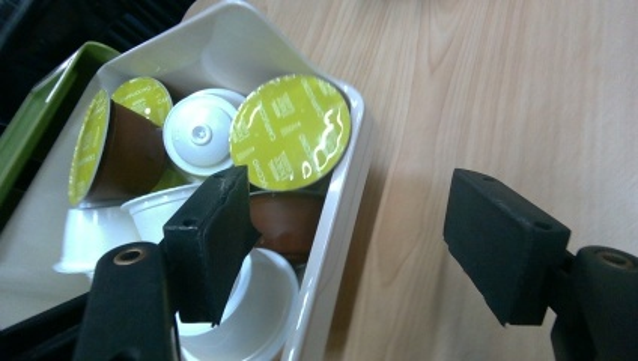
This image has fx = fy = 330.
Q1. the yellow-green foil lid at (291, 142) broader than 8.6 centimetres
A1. Nope

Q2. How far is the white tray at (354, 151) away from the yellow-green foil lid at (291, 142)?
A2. Around 2.6 centimetres

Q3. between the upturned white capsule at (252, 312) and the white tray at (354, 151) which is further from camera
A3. The white tray

